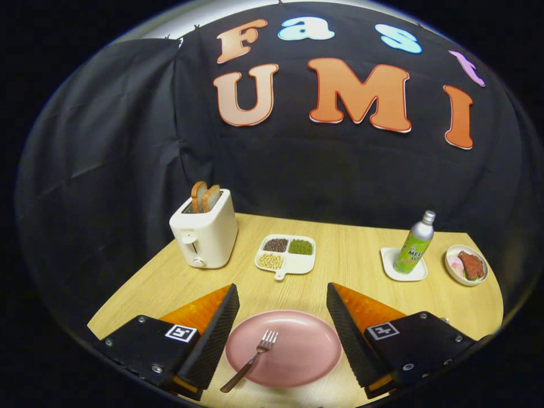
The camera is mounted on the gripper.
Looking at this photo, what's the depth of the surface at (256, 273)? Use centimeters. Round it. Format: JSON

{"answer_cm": 44}

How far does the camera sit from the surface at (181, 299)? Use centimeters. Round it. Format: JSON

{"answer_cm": 35}

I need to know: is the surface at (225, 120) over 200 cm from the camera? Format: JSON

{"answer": false}

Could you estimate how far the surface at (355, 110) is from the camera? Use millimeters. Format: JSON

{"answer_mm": 495}

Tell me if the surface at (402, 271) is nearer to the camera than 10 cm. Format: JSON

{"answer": false}

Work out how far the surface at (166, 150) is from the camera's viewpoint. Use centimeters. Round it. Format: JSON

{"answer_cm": 76}

